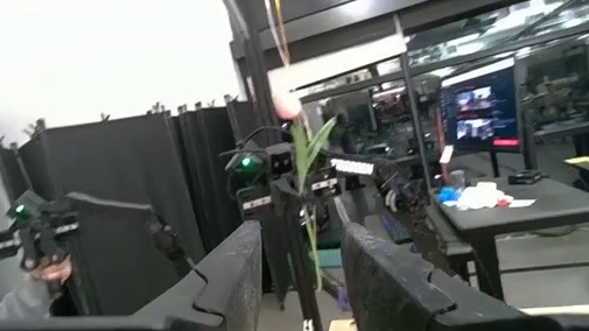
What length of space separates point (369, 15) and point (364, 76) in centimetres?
52.2

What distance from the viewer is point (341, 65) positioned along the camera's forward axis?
350.4 centimetres

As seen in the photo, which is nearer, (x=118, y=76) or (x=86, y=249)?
(x=86, y=249)

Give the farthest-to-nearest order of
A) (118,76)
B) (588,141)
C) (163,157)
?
(588,141) → (118,76) → (163,157)

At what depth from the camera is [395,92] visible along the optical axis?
3.510 metres

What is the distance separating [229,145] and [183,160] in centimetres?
42.5

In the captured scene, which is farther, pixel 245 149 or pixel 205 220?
pixel 205 220

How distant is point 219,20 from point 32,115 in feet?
6.062

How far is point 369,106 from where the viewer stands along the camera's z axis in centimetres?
356.0

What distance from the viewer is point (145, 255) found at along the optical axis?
2.437 metres

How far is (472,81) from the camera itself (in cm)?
147.5

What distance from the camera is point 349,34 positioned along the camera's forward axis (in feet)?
11.359

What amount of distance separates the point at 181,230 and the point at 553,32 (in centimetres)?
347.3

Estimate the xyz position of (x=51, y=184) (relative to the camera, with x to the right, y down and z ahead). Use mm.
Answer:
(-1411, 111, 2100)

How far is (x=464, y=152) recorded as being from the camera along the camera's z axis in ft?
5.222

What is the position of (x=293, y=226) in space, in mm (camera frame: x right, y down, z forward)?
(-4, 146, 903)

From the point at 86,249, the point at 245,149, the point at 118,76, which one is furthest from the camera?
the point at 118,76

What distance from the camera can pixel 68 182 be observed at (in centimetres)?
212.8

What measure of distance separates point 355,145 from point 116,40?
2.269 meters

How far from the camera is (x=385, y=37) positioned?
11.345 ft

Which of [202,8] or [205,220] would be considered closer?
[205,220]

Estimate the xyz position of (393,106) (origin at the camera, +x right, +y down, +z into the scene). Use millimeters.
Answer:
(901, -539, 3534)

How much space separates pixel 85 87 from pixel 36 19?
685mm
